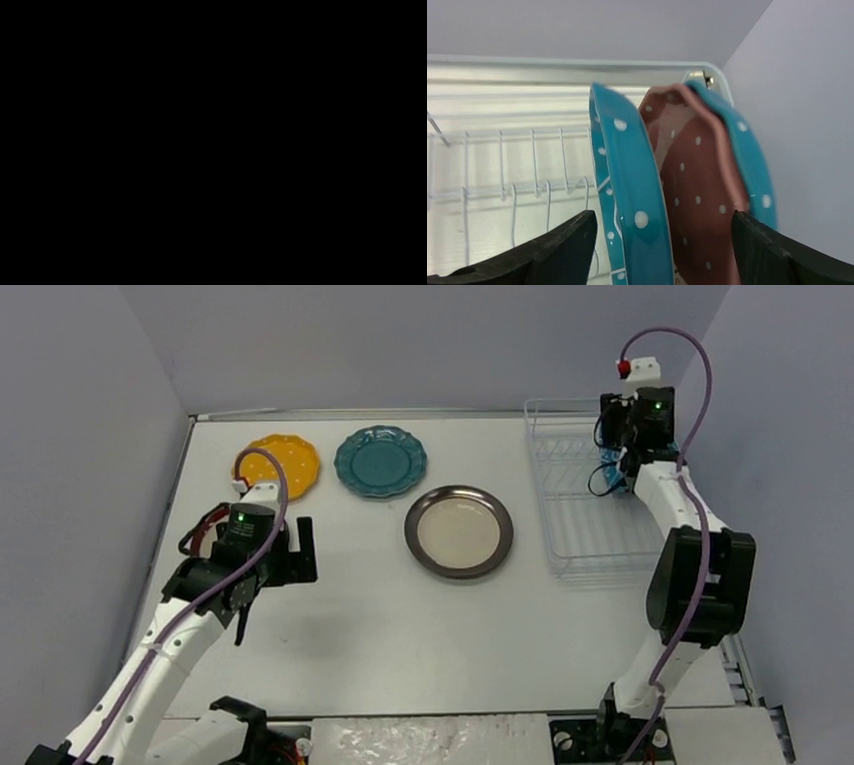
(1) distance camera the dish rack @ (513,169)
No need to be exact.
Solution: About 12in
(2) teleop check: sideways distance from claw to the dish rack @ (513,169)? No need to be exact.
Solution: Left by 6in
